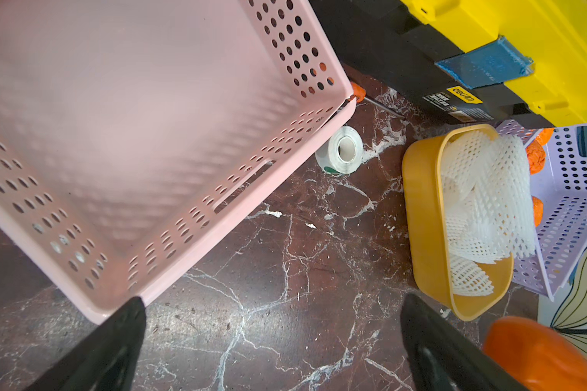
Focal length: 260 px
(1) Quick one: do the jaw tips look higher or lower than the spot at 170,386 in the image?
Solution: higher
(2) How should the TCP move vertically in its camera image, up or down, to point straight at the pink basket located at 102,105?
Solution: up
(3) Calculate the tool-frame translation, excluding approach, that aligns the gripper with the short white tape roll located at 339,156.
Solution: right by 0.078 m and down by 0.046 m
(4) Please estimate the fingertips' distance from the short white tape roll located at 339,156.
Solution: 0.230 m
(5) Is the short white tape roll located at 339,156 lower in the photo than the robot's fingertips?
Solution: no
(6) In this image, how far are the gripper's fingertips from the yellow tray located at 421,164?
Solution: 0.327 m
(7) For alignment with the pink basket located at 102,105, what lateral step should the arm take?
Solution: left by 0.148 m
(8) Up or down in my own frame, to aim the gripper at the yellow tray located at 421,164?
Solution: down
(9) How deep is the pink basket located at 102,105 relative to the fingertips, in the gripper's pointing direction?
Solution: 0.159 m
